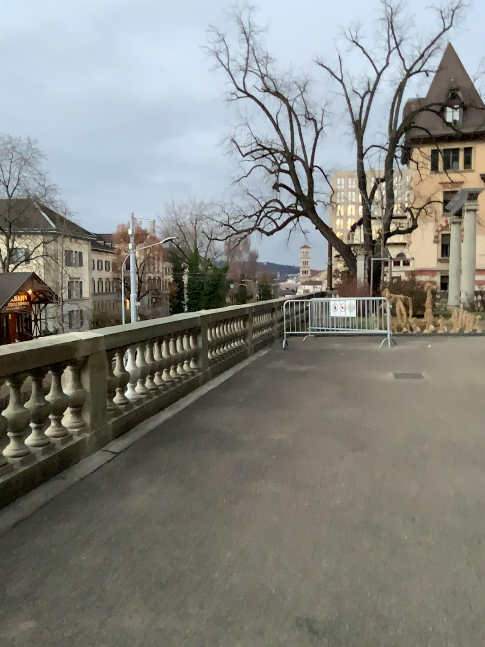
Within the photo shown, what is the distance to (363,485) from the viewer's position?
12.7 feet

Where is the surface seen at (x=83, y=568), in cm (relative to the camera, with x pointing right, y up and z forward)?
(-85, -136, 288)

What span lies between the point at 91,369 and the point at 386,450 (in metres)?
2.71

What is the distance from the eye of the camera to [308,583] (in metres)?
2.67

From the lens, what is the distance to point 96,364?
4859 millimetres

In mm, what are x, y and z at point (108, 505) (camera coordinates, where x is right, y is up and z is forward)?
(-916, -1304, 3688)

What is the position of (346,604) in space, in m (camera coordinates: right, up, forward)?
(0.49, -1.34, 2.49)

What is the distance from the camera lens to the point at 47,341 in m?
4.06

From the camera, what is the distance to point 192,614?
8.09ft

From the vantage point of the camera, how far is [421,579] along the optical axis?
2.66m

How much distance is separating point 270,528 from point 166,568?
716 mm

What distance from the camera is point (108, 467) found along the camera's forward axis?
443 centimetres

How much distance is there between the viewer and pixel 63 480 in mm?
4117

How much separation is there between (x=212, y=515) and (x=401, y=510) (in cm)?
123

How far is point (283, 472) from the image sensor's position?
166 inches

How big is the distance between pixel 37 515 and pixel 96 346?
166 cm
